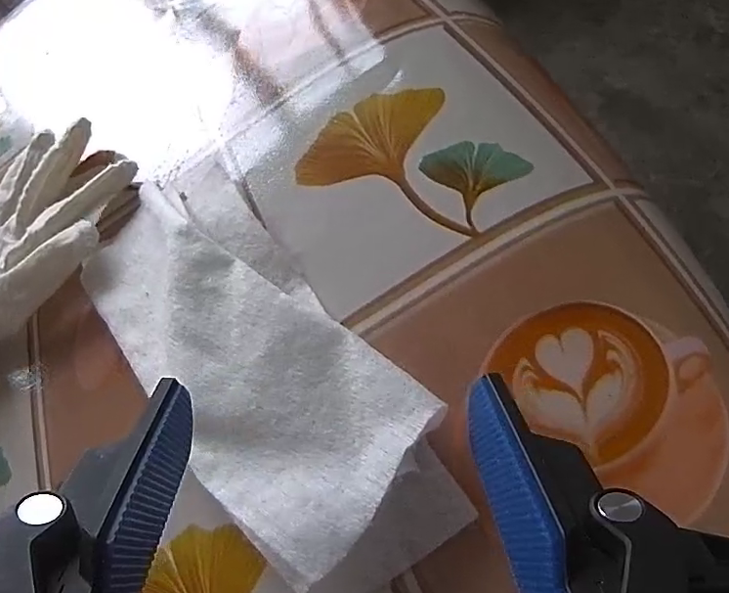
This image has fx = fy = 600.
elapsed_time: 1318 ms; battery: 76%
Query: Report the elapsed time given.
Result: The elapsed time is 1318 ms.
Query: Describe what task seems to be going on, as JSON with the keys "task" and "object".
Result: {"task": "possibly picking up or folding a cloth", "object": "white cloth or paper towel"}
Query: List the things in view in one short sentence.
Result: In view are a folded white cloth or paper towel, a whitish glove, a patterned table covering, a patch of grey floor and two blue-padded gripper jaws.
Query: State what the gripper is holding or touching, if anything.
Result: The gripper's jaws are open and don't appear to be holding anything.
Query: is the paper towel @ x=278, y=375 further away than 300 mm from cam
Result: no
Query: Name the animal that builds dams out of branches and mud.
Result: The beaver
